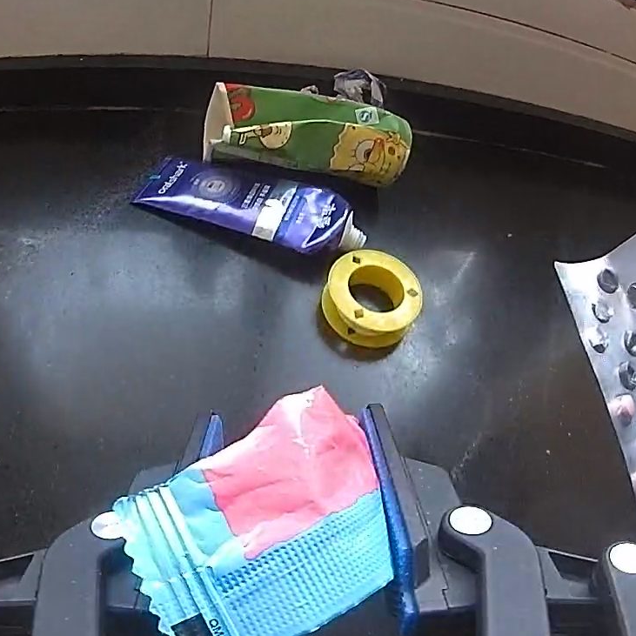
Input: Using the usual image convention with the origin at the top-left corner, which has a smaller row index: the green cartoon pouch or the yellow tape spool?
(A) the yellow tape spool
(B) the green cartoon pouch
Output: B
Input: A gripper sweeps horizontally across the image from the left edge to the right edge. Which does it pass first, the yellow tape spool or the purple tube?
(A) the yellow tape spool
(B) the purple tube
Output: B
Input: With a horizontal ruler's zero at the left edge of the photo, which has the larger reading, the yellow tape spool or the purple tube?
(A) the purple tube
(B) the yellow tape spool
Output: B
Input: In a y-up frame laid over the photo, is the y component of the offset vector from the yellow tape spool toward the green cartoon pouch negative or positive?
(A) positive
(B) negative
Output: A
